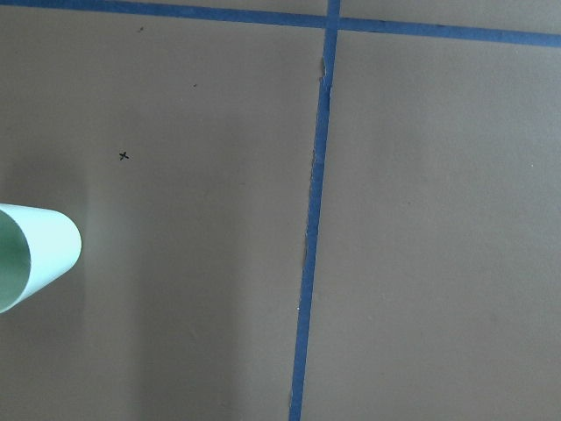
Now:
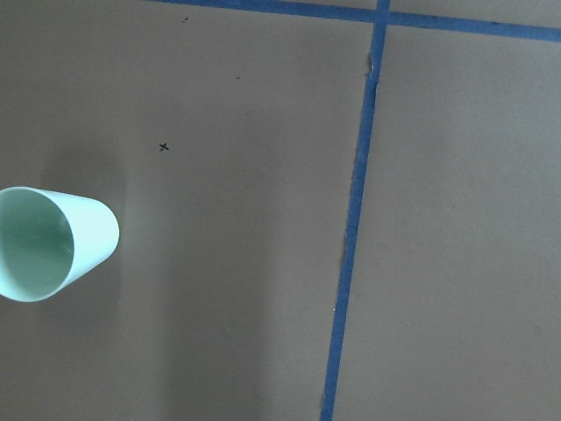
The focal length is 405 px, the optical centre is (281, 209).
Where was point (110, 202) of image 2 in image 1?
[72, 212]
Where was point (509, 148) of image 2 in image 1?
[459, 145]
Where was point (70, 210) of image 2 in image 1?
[27, 223]
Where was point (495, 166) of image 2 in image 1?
[446, 163]
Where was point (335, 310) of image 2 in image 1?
[299, 309]
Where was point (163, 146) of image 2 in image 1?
[123, 155]
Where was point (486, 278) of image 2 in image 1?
[442, 271]
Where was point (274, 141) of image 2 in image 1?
[233, 146]
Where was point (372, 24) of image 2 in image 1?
[323, 30]
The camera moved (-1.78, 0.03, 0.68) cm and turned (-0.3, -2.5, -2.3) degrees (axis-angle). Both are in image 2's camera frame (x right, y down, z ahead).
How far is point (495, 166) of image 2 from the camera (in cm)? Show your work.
Match in image 1: (446, 163)
Lens distortion: small
With the camera's turn undone = (446, 163) rotated by (0.3, 2.5, 2.3) degrees = (469, 167)
Parallax in x = 469 − 495 = -26 px
Pixels from centre = 469 − 281 = 188 px
Depth = (focal length × move right − pixels from centre × move ahead) / parallax = (405 × (-1.78) − 188 × 0.68) / (-26) = (-720.9 − 127.84) / (-26) = -848.74 / (-26) = 32.6 cm
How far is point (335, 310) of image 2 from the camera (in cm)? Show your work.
Match in image 1: (299, 309)
Lens distortion: small
With the camera's turn undone = (299, 309) rotated by (0.3, 2.5, 2.3) degrees = (313, 308)
Parallax in x = 313 − 335 = -22 px
Pixels from centre = 313 − 281 = 32 px
Depth = (focal length × move right − pixels from centre × move ahead) / parallax = (405 × (-1.78) − 32 × 0.68) / (-22) = (-720.9 − 21.76) / (-22) = -742.66 / (-22) = 33.8 cm
